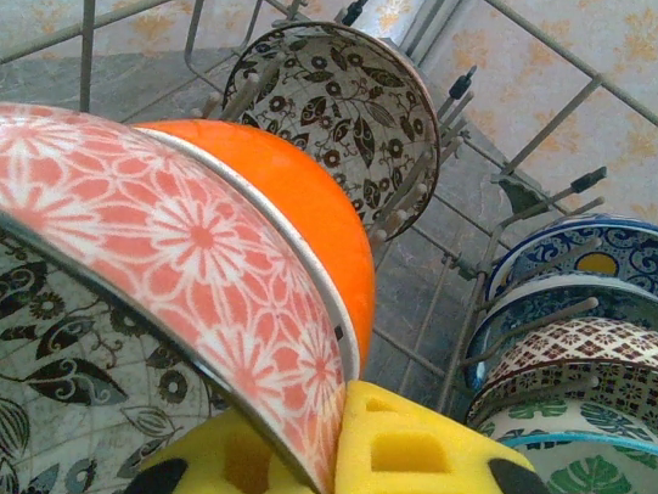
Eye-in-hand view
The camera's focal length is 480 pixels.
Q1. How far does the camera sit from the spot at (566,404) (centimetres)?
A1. 18.2 centimetres

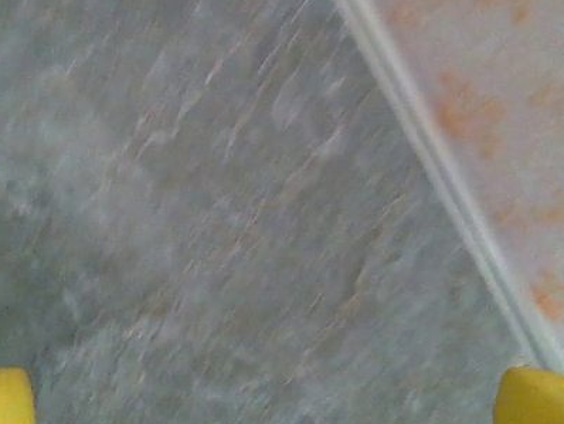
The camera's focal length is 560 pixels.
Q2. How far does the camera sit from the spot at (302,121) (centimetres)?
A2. 25.2 centimetres

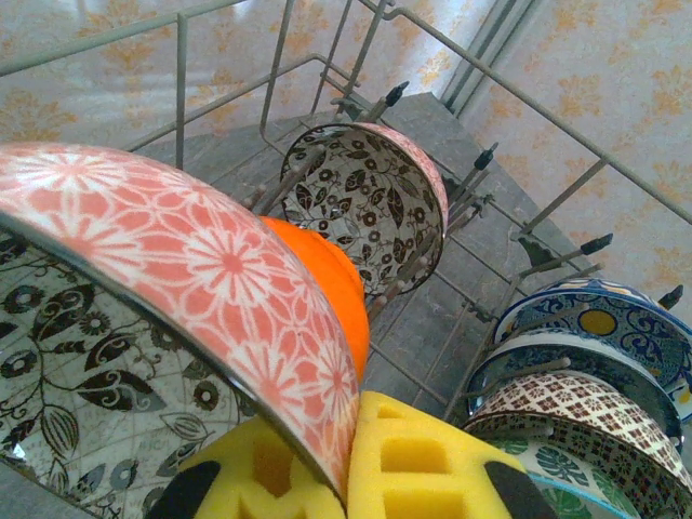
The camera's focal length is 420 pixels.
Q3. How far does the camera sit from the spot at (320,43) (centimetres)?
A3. 39.1 centimetres

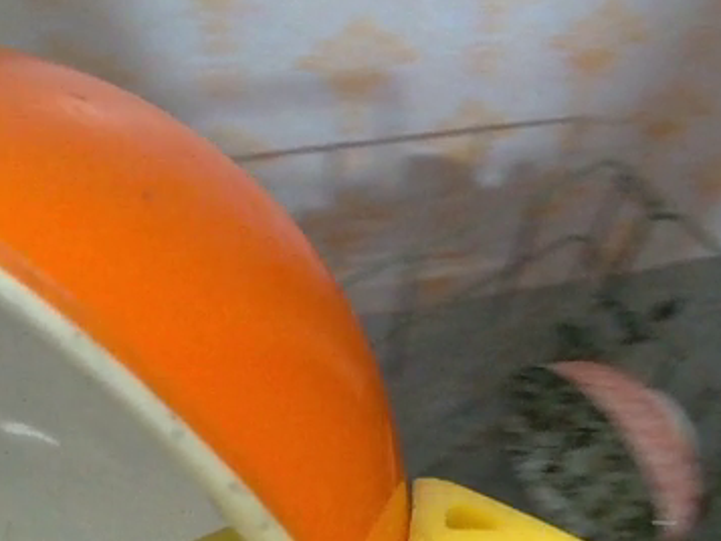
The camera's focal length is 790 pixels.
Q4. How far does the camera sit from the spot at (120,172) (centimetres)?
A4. 6.8 centimetres

